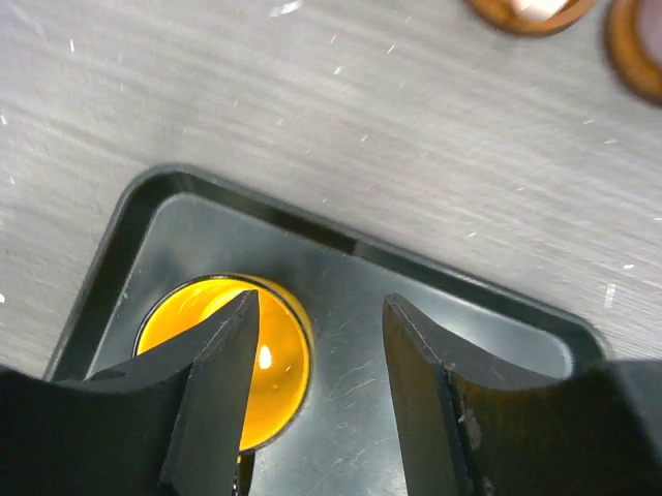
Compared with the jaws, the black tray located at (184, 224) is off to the left.
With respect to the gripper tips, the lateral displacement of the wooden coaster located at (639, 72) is 8.7 in to the right.
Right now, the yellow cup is 5.5 in from the gripper tips.
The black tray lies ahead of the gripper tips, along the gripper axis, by 4.5 in.
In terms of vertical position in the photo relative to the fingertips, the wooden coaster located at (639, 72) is further up.
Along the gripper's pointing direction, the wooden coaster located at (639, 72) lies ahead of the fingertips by 7.6 in.
